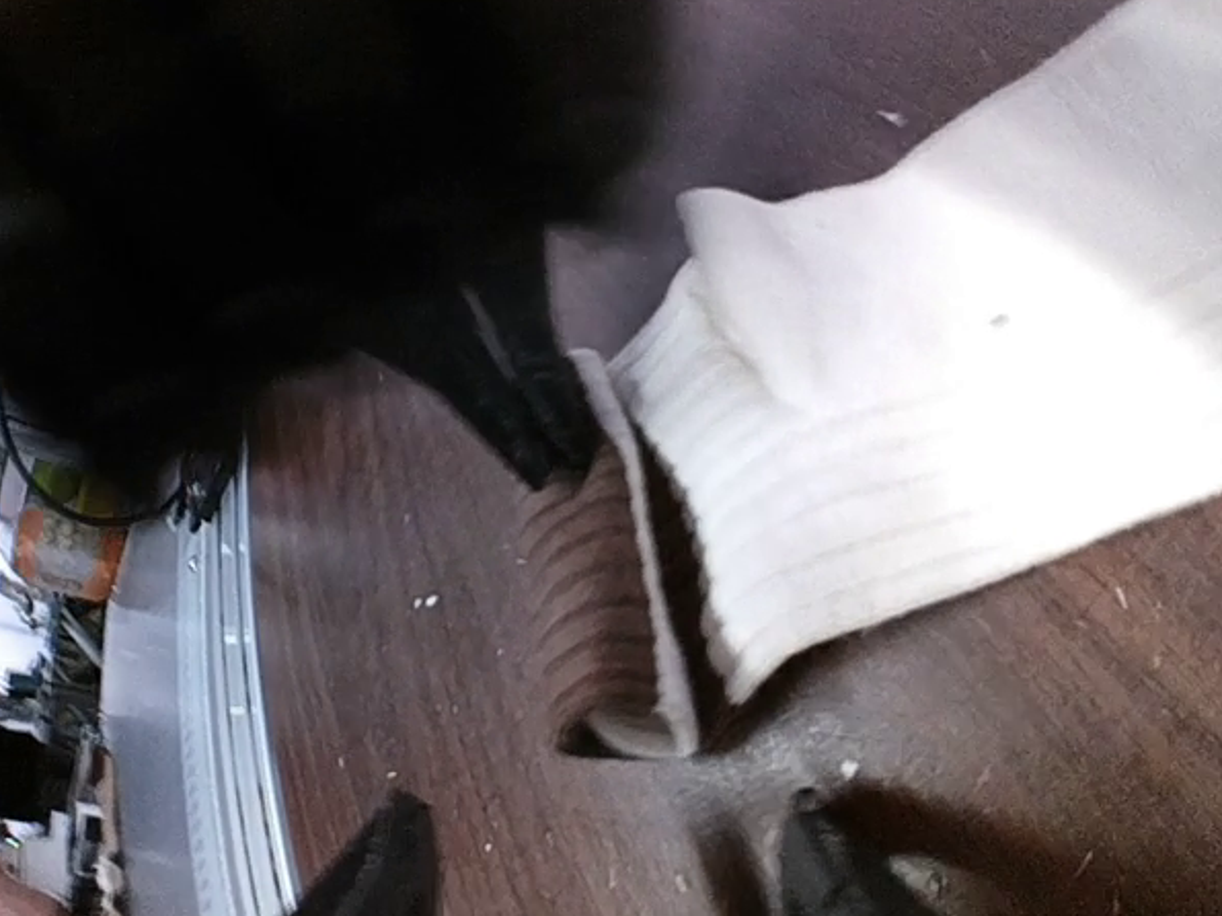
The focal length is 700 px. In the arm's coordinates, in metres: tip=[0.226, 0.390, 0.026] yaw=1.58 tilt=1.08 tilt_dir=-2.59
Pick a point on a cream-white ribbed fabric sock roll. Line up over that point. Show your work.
Cream-white ribbed fabric sock roll: pixel (906, 385)
Where the gripper would land: (699, 818)
Error right in the picture ≈ 0.049 m
Error up in the picture ≈ 0.062 m
Picture right, in the arm's axes = (cos(yaw), sin(yaw)) = (cos(1.58), sin(1.58)) = (-0.009, 1.000)
Picture up, in the arm's axes = (-sin(yaw), cos(yaw)) = (-1.000, -0.009)
Move = error right × picture right + error up × picture up = 0.049 × (-0.009, 1.000) + 0.062 × (-1.000, -0.009) = (-0.062, 0.048) m
Goal = tip + move = (0.226, 0.390) + (-0.062, 0.048) = (0.164, 0.438) m
Distance to move = √((-0.062)² + 0.048²) = 0.078 m
Lined up before the move (within 0.02 m)? 0.078 ≥ 0.02, so no
